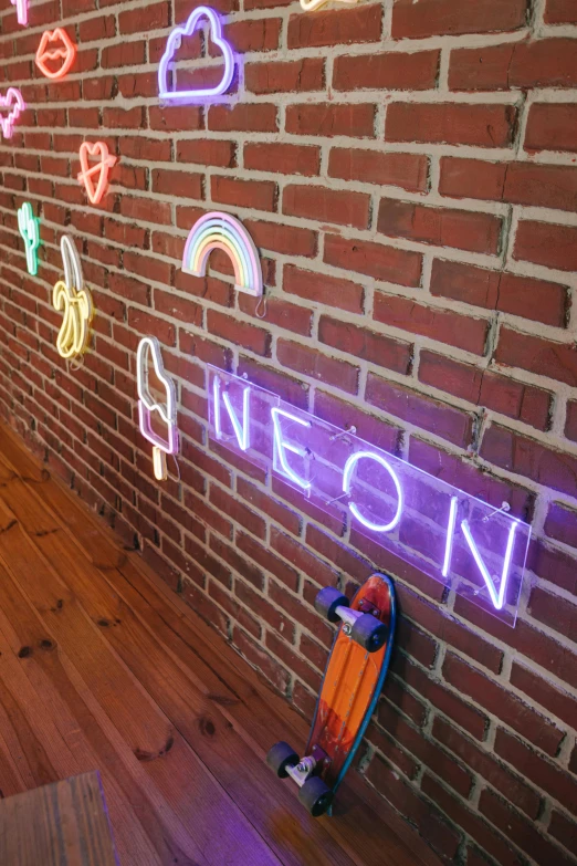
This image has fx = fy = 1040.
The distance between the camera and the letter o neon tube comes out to 1.8 meters.
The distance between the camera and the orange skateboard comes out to 2.0 meters.
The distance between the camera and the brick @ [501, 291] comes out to 1.6 meters.
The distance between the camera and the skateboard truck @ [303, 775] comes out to 1.9 meters.
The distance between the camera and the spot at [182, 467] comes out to 2.5 meters.
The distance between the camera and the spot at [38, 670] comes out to 2.3 meters.
